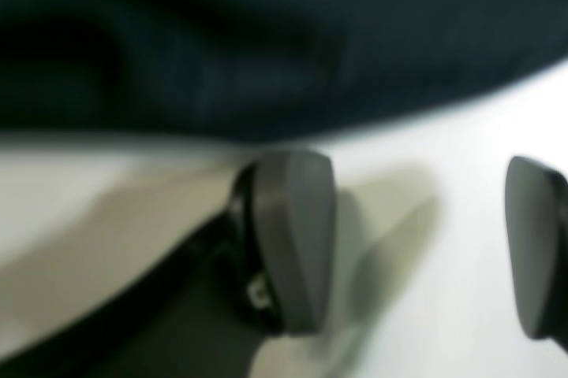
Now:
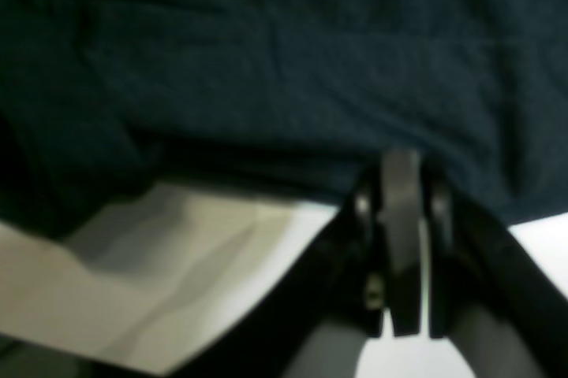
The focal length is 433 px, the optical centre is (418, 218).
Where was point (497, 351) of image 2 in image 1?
on the gripper
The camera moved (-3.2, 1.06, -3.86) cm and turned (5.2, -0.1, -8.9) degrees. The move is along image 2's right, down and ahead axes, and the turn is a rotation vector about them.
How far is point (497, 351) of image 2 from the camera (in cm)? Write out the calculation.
Same point in image 1: it moves with the camera, so can't triangulate
Depth ≈ 7.2 cm
